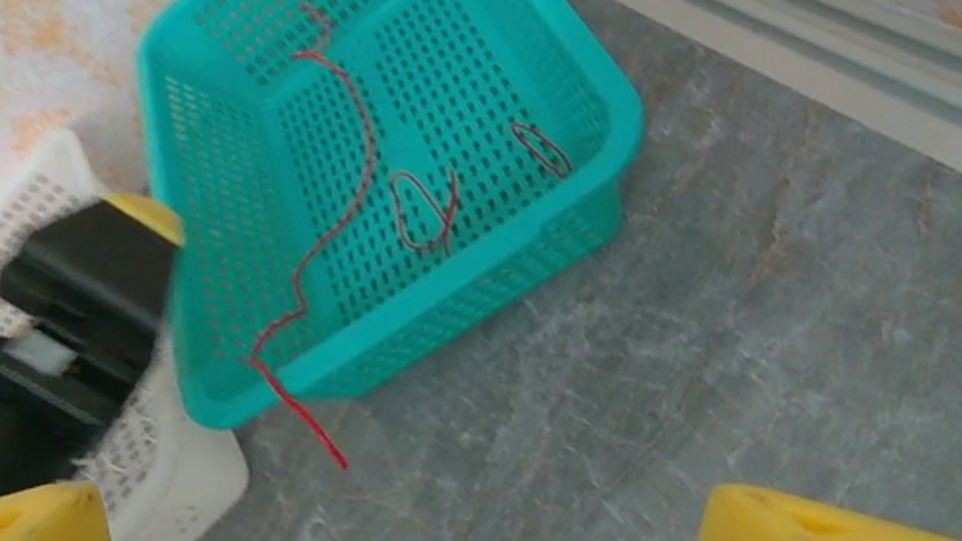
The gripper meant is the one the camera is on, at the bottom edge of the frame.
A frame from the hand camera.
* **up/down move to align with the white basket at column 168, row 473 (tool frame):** Down 194 mm.
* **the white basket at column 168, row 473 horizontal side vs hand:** Left.
